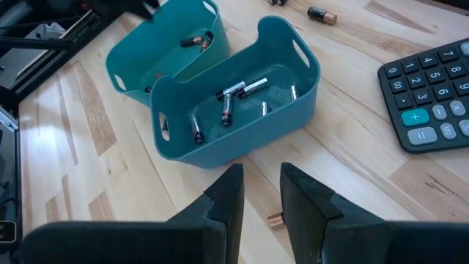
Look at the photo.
Teleop here — fingers closer to the loose battery at column 276, row 219 or the black calculator at column 432, row 91? -> The loose battery.
